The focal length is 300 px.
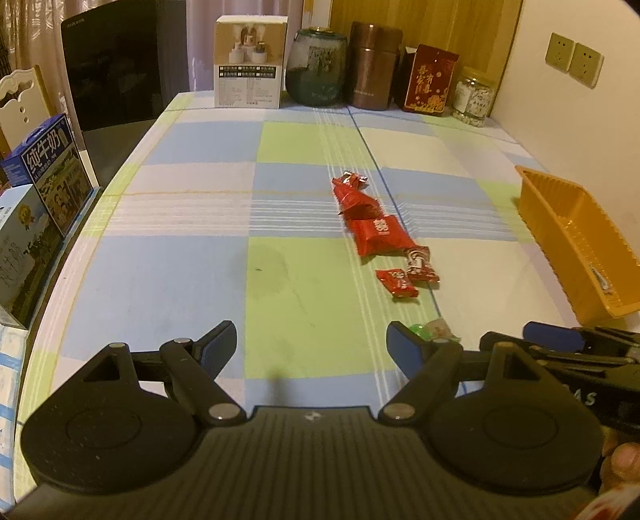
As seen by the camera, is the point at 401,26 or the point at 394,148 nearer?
the point at 394,148

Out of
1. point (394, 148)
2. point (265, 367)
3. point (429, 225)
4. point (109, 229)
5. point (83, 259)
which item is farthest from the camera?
point (394, 148)

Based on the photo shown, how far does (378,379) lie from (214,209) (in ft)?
0.807

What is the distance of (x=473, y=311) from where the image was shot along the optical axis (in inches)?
10.33

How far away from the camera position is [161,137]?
17.25 inches

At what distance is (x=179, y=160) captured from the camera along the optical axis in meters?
0.391

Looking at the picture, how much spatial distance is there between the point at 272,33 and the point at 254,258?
1.391 feet

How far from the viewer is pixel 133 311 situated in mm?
228

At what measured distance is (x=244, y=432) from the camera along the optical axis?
5.3cm

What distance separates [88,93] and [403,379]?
97.1 centimetres

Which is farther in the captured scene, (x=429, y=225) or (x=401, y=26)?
(x=401, y=26)

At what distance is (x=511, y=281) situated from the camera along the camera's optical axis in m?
0.292

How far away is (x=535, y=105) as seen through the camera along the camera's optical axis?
0.521 m

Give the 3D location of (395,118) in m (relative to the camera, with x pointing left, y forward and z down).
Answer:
(-0.177, 0.574, -0.286)

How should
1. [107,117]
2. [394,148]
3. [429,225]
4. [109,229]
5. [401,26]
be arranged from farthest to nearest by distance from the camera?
[107,117] > [401,26] > [394,148] > [429,225] > [109,229]

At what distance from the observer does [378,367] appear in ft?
0.723

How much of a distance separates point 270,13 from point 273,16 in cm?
89.5

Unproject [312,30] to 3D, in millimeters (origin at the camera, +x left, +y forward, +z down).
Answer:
(-2, 474, -442)

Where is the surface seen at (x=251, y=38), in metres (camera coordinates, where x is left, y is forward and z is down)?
(0.108, 0.431, -0.387)

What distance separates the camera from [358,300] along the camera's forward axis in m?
0.264

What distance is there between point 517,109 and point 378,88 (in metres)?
0.410

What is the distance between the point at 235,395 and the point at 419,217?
288mm

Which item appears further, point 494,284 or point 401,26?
point 401,26
